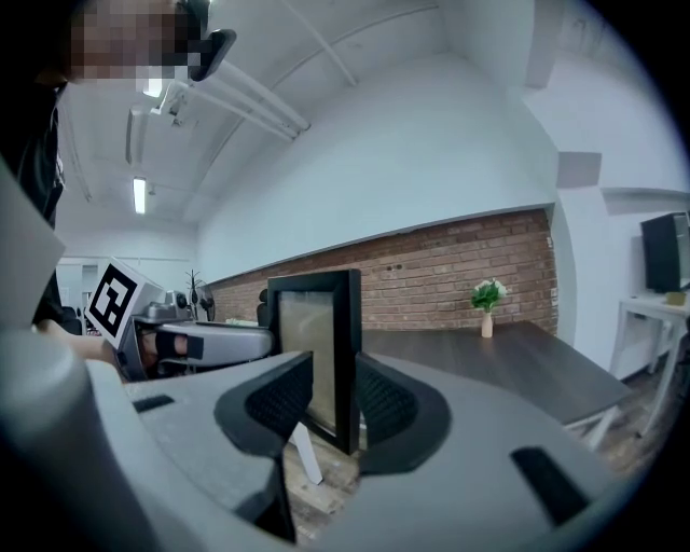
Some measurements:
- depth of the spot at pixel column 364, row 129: 104.4 centimetres
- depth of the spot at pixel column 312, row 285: 11.8 centimetres
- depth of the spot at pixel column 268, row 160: 172.1 centimetres
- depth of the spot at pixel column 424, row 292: 100.4 centimetres
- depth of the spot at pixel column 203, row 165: 192.2 centimetres
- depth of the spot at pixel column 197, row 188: 228.3 centimetres
